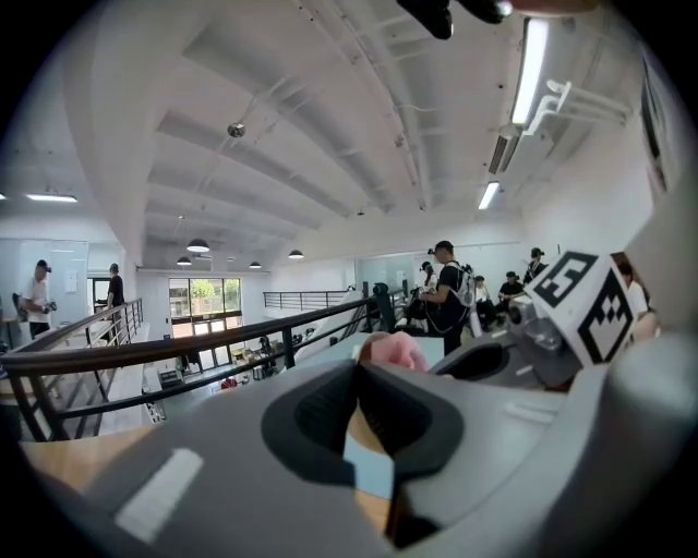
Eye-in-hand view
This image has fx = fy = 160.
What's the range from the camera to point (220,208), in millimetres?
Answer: 4006 millimetres
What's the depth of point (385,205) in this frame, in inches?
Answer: 200.9 inches
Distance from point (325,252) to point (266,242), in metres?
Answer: 3.016 metres
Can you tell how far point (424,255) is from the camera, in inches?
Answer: 202.9 inches
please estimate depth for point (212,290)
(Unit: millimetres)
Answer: 5939 millimetres
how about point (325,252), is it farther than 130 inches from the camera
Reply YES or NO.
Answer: YES
